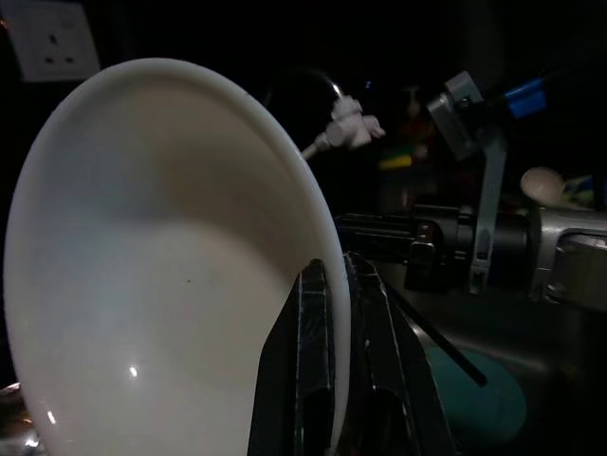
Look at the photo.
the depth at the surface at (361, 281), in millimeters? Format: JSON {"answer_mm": 82}
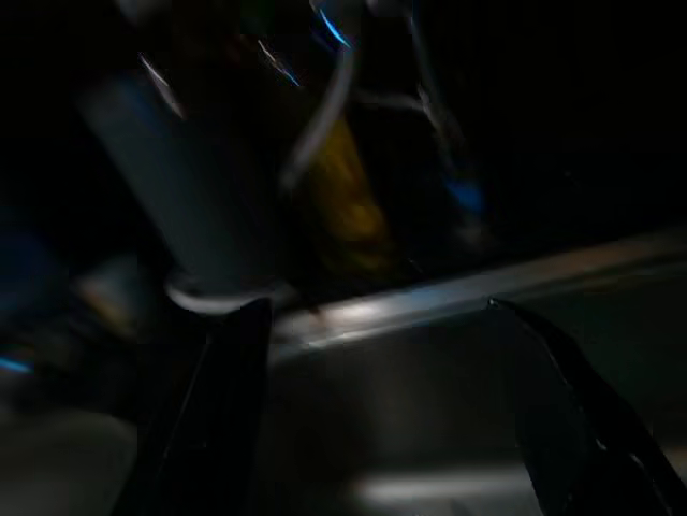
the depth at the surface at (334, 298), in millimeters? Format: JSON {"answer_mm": 385}
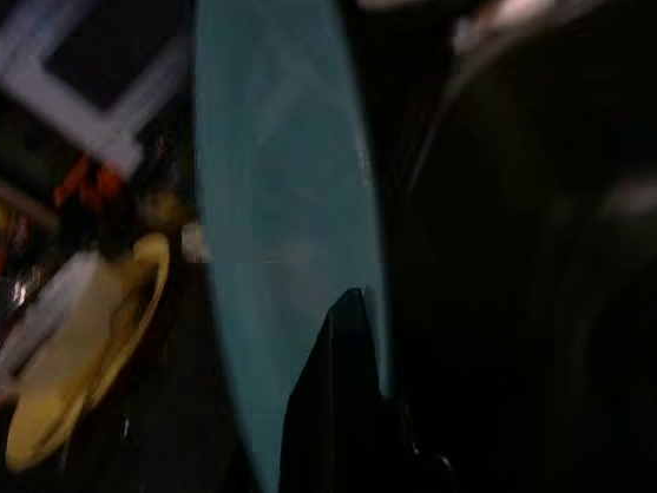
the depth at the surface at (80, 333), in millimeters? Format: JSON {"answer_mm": 426}
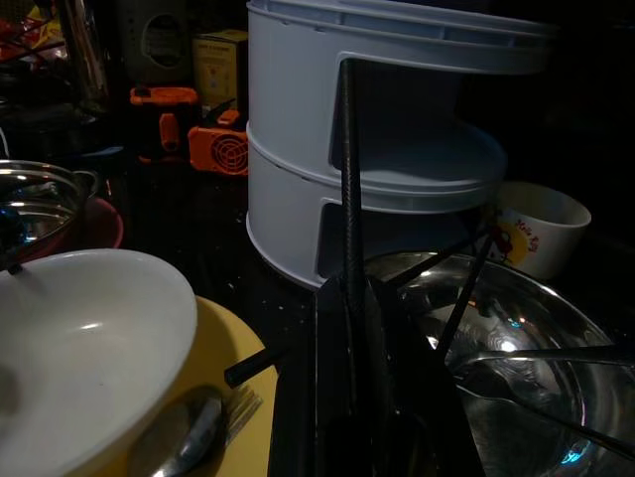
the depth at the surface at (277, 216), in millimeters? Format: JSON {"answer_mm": 347}
